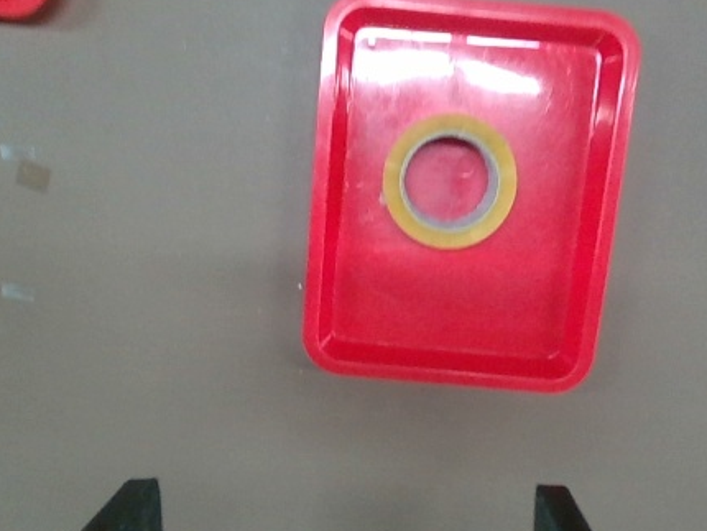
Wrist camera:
> The roll located at (449, 181) is how far from the camera? Answer in cm. Format: JSON
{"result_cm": 57.2}
> What's the distance from my viewpoint to the tray located at (360, 316)? Answer in cm. Format: JSON
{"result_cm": 60.1}
> Camera-to-point (4, 355) range? Answer in cm. Format: JSON
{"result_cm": 63.5}
> How long would a straight line from point (4, 355) to the tray located at (360, 316) be? Answer in cm. Format: JSON
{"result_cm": 34.9}
> how far apart point (265, 117) and point (674, 492)
Answer in cm. Format: JSON
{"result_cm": 53.7}
> What's the as-the-crow-flies distance from the roll located at (449, 181) to point (467, 296)? Answer in cm. Format: JSON
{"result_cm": 10.8}
> Estimate depth: point (467, 296). Answer in cm. Format: JSON
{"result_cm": 59.0}
